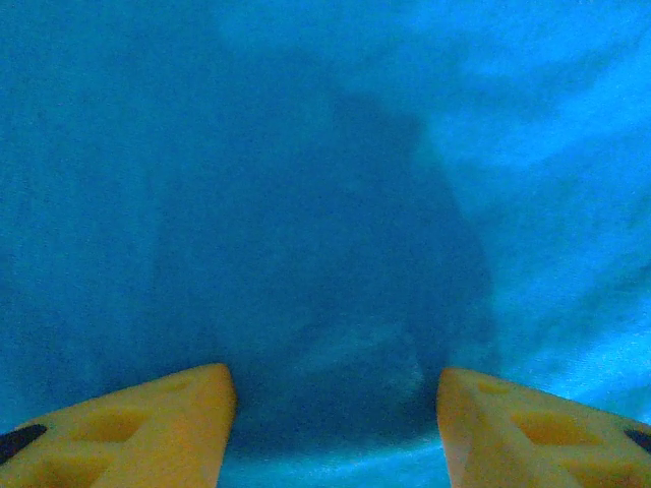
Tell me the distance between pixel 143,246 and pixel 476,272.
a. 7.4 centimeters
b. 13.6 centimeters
a
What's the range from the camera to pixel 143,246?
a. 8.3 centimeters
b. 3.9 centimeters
a
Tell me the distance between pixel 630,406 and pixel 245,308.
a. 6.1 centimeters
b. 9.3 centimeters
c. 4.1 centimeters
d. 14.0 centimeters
b
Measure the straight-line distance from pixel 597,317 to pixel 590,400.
2.0 centimeters
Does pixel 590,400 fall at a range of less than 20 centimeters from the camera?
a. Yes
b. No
a
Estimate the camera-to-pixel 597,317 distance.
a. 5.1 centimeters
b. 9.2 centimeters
b
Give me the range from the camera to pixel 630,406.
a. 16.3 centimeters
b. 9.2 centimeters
b
